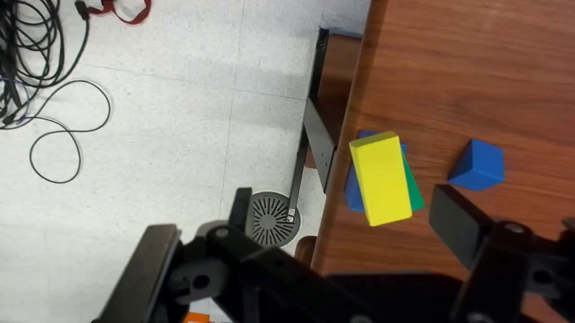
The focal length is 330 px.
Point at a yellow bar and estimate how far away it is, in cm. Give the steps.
Pixel: (376, 149)
Opposite edges: (372, 136), (393, 221)
Size in the image = √((393 - 372)² + (221 - 136)²) = 88 px
Real size ≈ 5.9 cm
Depth = focal length · real size / size in the image = 330 · 5.9 / 88 = 22.1 cm
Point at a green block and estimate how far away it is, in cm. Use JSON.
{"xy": [416, 200], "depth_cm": 23.1}
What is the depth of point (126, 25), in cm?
92.2
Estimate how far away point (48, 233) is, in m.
1.147
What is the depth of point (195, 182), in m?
1.077
